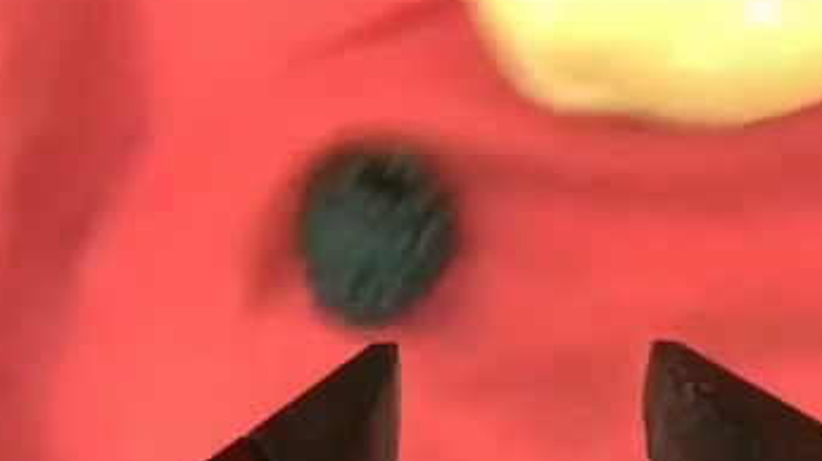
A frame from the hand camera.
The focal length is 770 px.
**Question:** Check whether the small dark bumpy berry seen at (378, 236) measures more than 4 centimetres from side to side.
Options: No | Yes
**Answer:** No

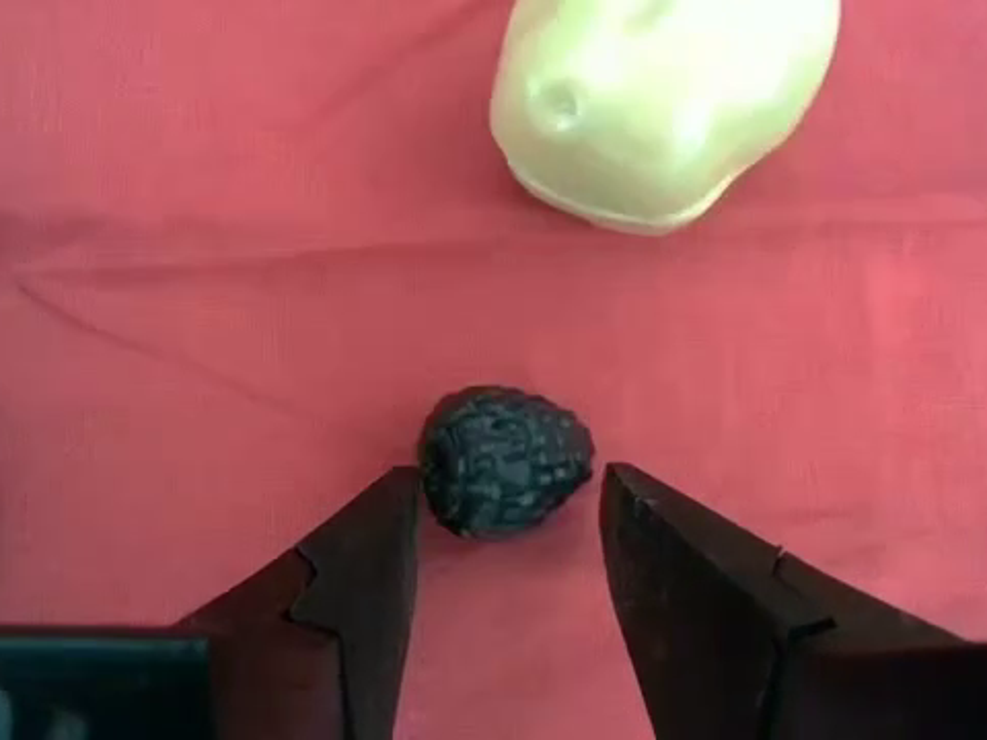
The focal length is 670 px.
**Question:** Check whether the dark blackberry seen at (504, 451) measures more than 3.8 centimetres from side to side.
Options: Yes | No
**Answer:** No

